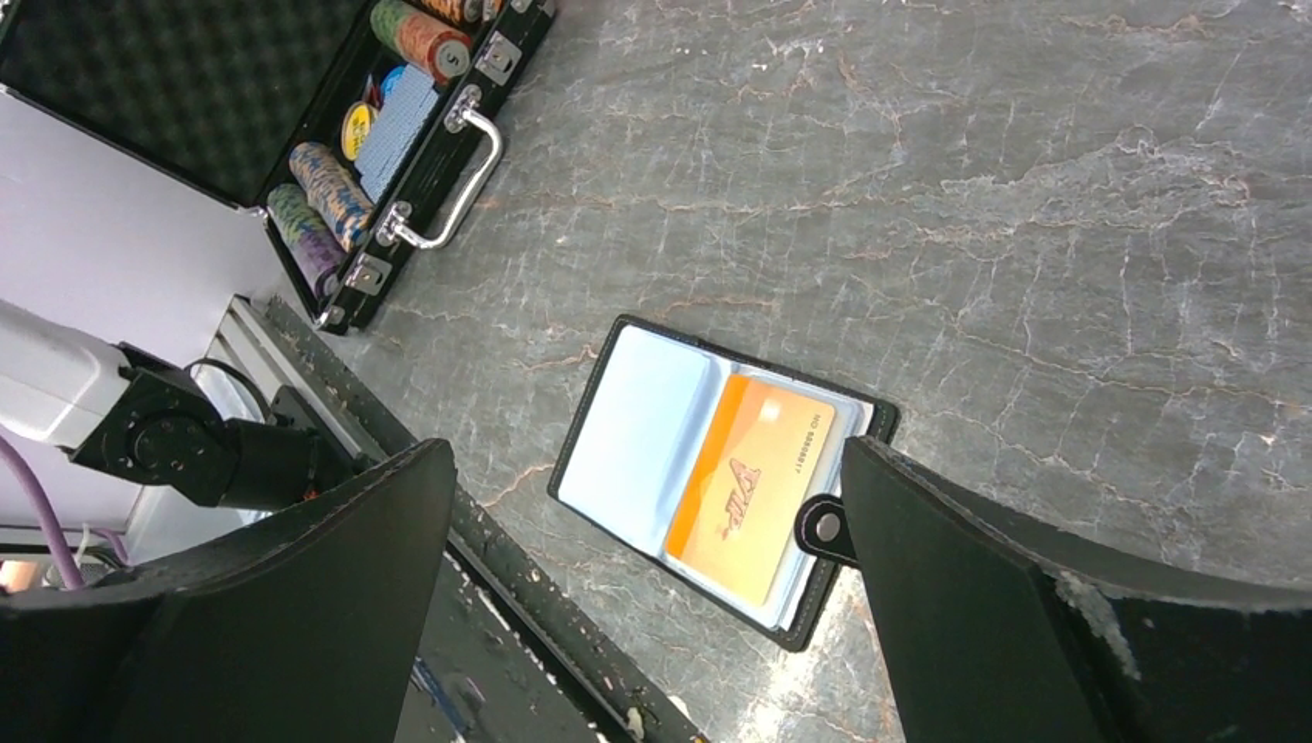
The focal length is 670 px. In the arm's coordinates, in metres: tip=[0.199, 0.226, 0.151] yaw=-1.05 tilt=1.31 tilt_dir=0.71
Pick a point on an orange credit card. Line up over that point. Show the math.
Orange credit card: at (731, 527)
Going straight down, the gripper lands at: (820, 508)
Offset right in the picture ≈ -0.054 m
Offset up in the picture ≈ 0.003 m
Picture right, in the arm's axes = (cos(yaw), sin(yaw)) = (cos(-1.05), sin(-1.05)) = (0.498, -0.867)
Picture up, in the arm's axes = (-sin(yaw), cos(yaw)) = (0.867, 0.498)
Move = offset right · picture right + offset up · picture up = -0.054 · (0.498, -0.867) + 0.003 · (0.867, 0.498) = (-0.024, 0.048) m
Target = tip + move = (0.199, 0.226) + (-0.024, 0.048) = (0.175, 0.274) m
Length of the move = √((-0.024)² + 0.048²) = 0.054 m
Lined up already (within 0.02 m)? 0.054 ≥ 0.02, so no
